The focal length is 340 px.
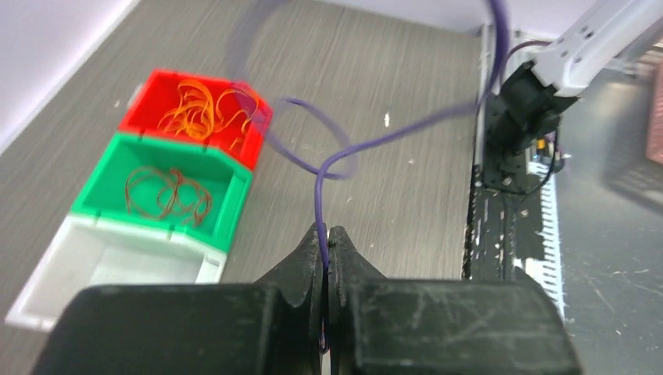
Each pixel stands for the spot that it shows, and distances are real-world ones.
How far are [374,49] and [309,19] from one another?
0.507 feet

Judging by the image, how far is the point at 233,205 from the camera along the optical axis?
452 mm

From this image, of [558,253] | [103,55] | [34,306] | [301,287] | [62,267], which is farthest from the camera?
[103,55]

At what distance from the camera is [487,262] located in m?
0.47

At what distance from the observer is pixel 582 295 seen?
457 mm

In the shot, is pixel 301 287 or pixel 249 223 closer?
pixel 301 287

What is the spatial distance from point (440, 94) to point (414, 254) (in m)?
0.31

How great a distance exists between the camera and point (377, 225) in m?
0.49

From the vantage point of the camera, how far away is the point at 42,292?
14.20 inches

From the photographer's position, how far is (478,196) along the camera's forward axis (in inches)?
20.59

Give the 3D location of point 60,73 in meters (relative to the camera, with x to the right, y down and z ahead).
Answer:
(-0.474, -0.203, 0.586)

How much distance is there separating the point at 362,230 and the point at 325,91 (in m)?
0.27

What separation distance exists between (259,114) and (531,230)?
444mm

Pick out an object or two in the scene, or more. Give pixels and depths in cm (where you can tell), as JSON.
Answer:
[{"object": "green bin", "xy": [233, 205], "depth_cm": 45.2}, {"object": "thin purple cable", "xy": [319, 191]}, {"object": "red bin", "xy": [258, 134], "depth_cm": 50.8}]

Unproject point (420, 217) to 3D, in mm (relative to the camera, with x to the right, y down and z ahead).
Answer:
(132, 41, 501)

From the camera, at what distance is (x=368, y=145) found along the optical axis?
0.55 meters

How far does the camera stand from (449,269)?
1.529 feet

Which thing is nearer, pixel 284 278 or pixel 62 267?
pixel 284 278
